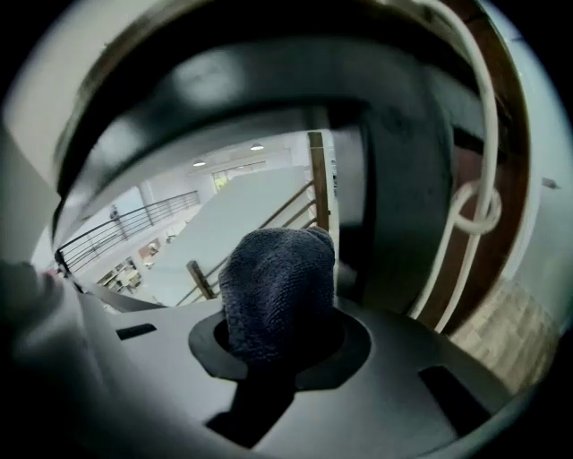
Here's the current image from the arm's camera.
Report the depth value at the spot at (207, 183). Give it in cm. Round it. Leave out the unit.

697

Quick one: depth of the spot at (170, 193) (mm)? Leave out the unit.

5299

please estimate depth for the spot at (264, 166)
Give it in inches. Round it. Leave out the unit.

265

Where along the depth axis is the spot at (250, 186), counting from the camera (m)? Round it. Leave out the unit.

1.44

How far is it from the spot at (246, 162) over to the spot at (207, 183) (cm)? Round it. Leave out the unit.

267

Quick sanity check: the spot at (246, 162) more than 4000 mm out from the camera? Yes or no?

Yes

